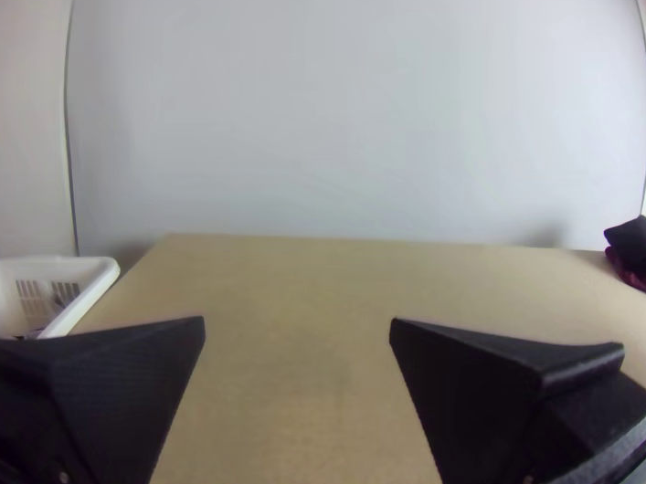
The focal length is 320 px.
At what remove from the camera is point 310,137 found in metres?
0.617

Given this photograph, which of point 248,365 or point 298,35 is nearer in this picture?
point 248,365

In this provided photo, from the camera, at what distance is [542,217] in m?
0.712

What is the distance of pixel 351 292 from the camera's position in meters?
0.395

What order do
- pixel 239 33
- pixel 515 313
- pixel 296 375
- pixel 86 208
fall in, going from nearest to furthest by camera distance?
pixel 296 375 < pixel 515 313 < pixel 239 33 < pixel 86 208

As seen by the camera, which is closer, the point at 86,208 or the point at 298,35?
the point at 298,35

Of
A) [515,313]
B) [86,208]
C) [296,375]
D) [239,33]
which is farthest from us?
[86,208]

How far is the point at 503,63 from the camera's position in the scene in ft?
1.827

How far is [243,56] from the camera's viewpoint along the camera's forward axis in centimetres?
54.1

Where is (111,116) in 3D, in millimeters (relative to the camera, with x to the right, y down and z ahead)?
(-477, -294, 563)

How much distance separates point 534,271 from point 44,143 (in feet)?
3.887

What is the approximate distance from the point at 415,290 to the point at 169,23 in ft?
2.289

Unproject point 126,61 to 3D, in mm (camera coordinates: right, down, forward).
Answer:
(-426, -408, 515)

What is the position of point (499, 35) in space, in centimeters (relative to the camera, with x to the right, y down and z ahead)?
(42.1, -47.5, 52.8)

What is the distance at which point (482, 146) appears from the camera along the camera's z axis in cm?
63.6

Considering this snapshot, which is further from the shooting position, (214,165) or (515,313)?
(214,165)

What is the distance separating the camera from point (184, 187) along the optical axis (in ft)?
2.107

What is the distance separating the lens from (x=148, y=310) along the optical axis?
12.45 inches

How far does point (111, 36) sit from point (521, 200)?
1068mm

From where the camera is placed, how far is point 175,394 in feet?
0.257

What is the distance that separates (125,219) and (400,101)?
2.259ft

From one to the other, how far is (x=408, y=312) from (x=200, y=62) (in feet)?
1.972

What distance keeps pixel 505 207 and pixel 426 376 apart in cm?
75.9
